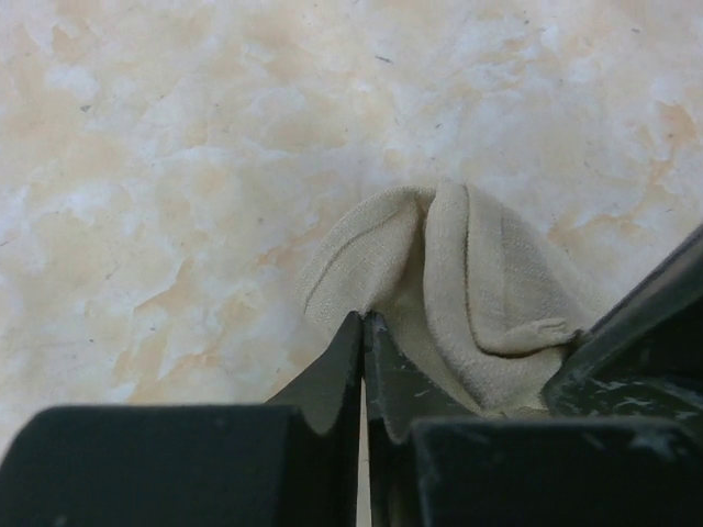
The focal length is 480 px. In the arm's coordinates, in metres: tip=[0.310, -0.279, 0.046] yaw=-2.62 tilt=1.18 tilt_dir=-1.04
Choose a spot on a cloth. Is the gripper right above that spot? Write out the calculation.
Cloth: pixel (430, 257)
Where the gripper would land: (365, 339)
Error right in the picture ≈ 0.020 m
Error up in the picture ≈ 0.019 m
Picture right, in the arm's axes = (cos(yaw), sin(yaw)) = (cos(-2.62), sin(-2.62)) = (-0.867, -0.498)
Picture up, in the arm's axes = (-sin(yaw), cos(yaw)) = (0.498, -0.867)
Move = error right × picture right + error up × picture up = 0.020 × (-0.867, -0.498) + 0.019 × (0.498, -0.867) = (-0.008, -0.026) m
Goal = tip + move = (0.310, -0.279) + (-0.008, -0.026) = (0.302, -0.305) m
Length of the move = √((-0.008)² + (-0.026)²) = 0.027 m
Lined up (within 0.02 m)? 0.027 ≥ 0.02, so no
